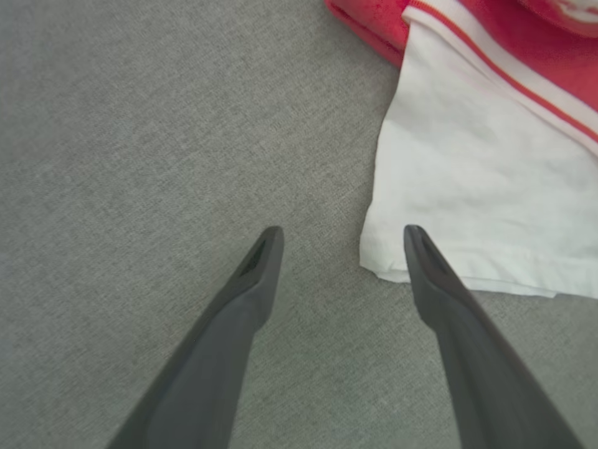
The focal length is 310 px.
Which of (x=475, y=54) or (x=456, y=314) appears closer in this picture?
(x=456, y=314)

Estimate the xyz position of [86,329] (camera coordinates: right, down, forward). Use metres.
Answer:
(-0.098, 0.049, 0.150)

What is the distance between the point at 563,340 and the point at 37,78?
30.5 cm

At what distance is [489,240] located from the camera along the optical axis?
14.2 cm

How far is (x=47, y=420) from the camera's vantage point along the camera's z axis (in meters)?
0.151

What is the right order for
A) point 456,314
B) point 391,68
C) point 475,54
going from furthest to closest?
1. point 391,68
2. point 475,54
3. point 456,314

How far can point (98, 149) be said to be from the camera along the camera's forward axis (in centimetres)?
15.0

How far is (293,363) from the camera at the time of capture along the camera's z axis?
14.9cm

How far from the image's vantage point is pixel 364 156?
0.146 m

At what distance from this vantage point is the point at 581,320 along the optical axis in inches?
5.94

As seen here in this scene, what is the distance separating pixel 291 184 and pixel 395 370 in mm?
106

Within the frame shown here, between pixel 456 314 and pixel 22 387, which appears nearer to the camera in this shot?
pixel 456 314

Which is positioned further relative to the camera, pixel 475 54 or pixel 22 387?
pixel 22 387

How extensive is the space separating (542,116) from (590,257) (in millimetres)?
75

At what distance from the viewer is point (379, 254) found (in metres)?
0.141

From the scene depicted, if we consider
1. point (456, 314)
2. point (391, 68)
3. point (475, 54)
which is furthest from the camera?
point (391, 68)

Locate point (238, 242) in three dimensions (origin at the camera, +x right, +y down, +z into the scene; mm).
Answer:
(-28, 9, 147)

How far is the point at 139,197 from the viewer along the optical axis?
0.149 metres

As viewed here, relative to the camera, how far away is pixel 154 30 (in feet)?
0.495

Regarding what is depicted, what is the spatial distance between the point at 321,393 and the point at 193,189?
116 mm

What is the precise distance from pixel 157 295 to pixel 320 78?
0.424 feet

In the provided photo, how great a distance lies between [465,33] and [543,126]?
5.8 centimetres

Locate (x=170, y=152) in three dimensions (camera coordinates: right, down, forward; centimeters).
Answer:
(-6.0, -3.4, 14.8)
